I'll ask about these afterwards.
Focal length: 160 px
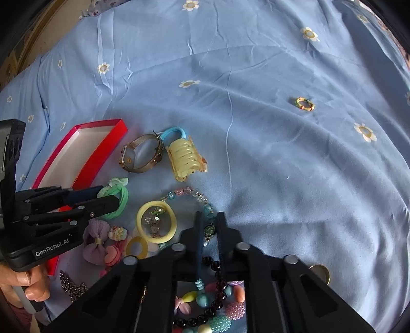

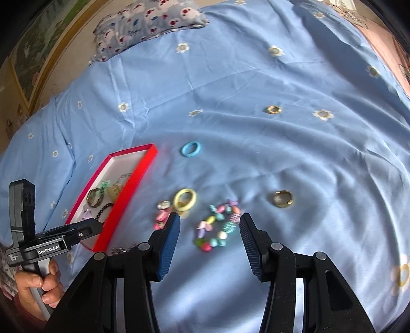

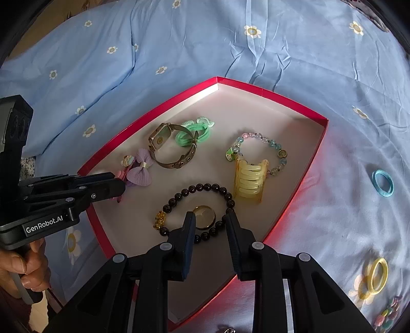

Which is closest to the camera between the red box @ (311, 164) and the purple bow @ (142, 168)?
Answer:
The red box.
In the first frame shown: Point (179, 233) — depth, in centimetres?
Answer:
Approx. 12.2 cm.
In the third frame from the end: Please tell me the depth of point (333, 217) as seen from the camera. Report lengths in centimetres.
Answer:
Approx. 9.4 cm.
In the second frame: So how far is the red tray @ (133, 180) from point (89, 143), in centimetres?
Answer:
Approx. 58.1 cm.
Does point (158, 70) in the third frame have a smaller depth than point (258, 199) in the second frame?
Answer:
No.
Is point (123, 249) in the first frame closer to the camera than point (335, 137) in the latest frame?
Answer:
Yes.
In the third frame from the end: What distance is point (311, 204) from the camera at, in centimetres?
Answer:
Approx. 10.6 cm.
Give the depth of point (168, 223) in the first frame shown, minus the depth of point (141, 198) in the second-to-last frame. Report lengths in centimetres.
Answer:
-14.8 cm.
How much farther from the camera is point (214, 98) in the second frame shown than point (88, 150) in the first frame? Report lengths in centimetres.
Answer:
17.6 cm.
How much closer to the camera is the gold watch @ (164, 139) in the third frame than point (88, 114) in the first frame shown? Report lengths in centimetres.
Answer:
18.5 cm.
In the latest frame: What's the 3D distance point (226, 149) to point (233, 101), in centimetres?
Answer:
Approx. 11.1 cm.
